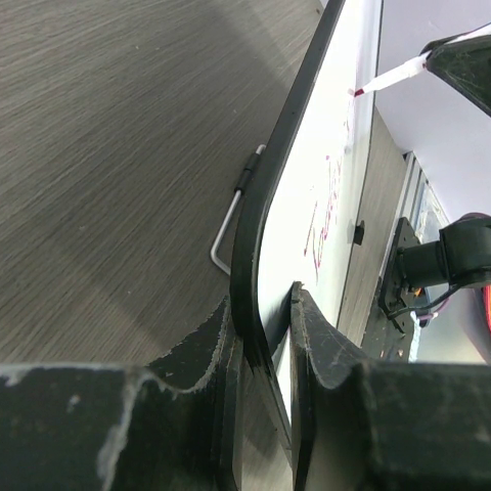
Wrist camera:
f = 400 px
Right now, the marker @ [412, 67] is 187mm from the gripper tips.
